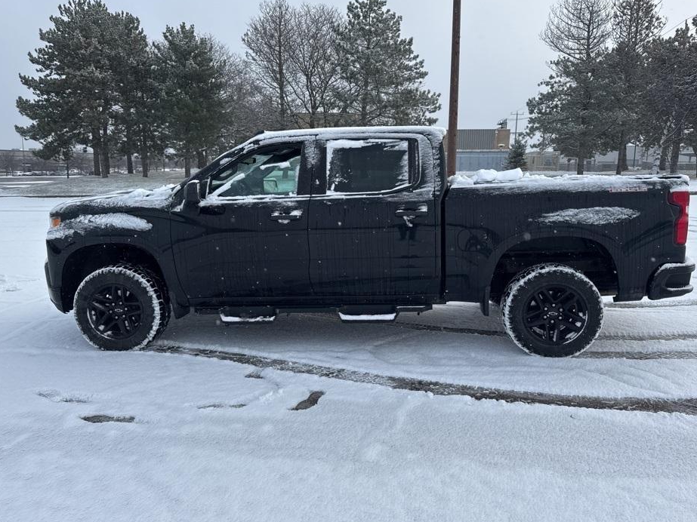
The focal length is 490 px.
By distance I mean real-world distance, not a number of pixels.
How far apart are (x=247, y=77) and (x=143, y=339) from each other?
37840 millimetres

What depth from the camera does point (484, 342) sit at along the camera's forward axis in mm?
4420

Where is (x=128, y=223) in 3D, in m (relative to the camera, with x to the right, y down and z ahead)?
(-1.92, -0.33, 4.29)

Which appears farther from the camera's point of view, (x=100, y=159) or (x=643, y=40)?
(x=100, y=159)

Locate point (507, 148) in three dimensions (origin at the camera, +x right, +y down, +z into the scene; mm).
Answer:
(18828, -13293, 57030)

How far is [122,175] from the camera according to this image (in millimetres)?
44274

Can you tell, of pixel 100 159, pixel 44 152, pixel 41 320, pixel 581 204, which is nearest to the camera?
pixel 581 204

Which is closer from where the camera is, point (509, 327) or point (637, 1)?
point (509, 327)

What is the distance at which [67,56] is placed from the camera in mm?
34088

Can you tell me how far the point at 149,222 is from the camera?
4.27 metres

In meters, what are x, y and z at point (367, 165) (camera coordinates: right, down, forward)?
(0.16, -0.82, 4.15)

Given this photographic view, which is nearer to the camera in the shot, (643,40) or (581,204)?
(581,204)

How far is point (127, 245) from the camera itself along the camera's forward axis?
445 centimetres

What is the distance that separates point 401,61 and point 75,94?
75.6 ft

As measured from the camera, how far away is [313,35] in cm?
3355

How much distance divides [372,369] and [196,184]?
213cm

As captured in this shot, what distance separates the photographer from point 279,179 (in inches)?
166

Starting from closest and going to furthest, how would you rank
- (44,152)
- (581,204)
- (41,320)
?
1. (581,204)
2. (41,320)
3. (44,152)

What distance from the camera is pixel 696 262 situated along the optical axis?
7760 millimetres

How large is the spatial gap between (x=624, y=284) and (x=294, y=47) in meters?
33.9

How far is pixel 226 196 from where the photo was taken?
420 centimetres

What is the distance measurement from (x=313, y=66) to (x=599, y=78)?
68.5 ft

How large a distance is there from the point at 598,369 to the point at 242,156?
339cm
